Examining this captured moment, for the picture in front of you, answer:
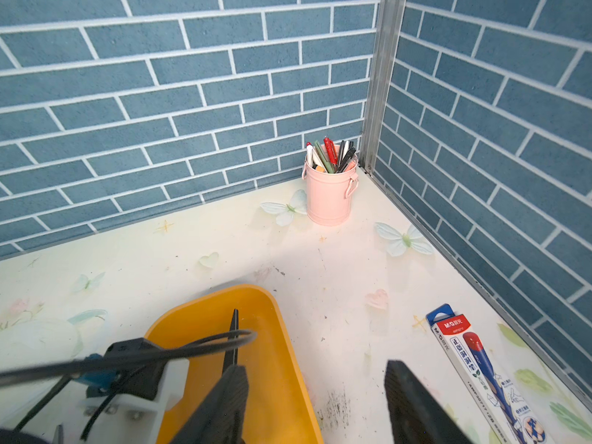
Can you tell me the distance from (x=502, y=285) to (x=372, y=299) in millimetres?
230

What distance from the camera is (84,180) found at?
19.29 inches

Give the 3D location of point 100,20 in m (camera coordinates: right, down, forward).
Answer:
(-0.273, -0.264, 0.374)

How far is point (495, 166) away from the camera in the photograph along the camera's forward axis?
1.208 ft

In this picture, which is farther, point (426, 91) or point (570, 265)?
point (426, 91)

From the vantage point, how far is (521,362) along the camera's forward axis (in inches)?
12.53

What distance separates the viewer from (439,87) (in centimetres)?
43.4

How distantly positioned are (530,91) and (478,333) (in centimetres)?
31.1

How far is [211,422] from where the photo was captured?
6.7 centimetres

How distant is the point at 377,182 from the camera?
65.3cm

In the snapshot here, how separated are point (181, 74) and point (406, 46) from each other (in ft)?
1.367

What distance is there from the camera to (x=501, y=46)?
1.071ft

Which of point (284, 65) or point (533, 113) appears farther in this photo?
point (284, 65)

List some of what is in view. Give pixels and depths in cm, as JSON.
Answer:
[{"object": "box", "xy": [277, 369], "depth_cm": 32.9}]

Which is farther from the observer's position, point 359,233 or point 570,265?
point 359,233

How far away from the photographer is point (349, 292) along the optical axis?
40.4cm

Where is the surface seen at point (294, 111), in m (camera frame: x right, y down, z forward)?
(0.000, -0.223, 0.550)

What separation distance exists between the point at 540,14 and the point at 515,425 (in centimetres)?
44.2
